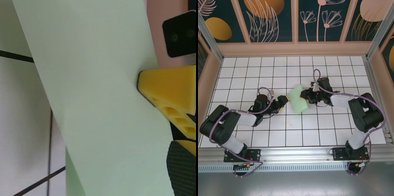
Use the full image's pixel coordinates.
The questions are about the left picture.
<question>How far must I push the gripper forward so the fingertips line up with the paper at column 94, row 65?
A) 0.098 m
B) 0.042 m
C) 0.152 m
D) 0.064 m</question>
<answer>D</answer>
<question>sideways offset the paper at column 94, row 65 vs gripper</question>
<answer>0.014 m to the right</answer>
